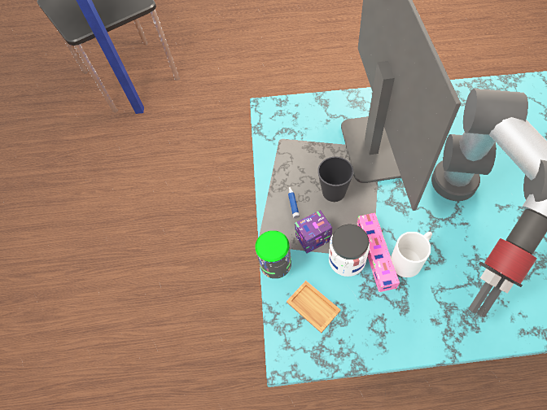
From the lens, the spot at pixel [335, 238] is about 90.9 centimeters away.
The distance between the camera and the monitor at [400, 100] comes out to 89.3 centimeters.
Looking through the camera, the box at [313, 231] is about 96.3 centimeters away.
